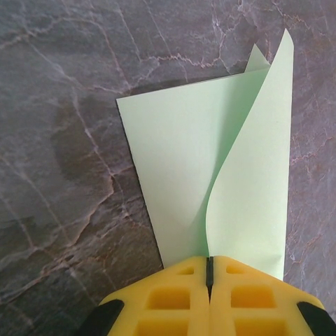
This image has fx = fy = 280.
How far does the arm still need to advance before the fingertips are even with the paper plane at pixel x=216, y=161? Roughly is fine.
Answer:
Approx. 0.02 m.
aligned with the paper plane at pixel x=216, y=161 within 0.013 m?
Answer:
Nope.
